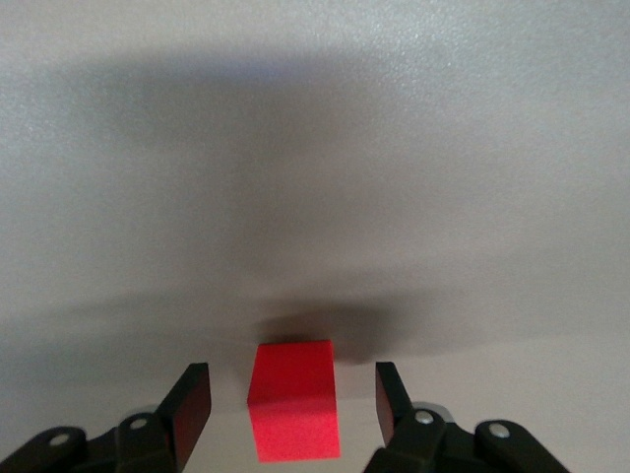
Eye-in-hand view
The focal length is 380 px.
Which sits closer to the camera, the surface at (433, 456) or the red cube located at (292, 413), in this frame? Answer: surface at (433, 456)
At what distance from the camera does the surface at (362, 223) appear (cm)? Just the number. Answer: 15.5
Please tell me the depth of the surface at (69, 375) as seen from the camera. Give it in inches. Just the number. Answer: 7.3
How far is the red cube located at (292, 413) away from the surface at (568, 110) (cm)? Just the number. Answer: 15.5
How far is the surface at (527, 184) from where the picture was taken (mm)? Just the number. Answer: 149
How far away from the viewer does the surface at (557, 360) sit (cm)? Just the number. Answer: 18.2
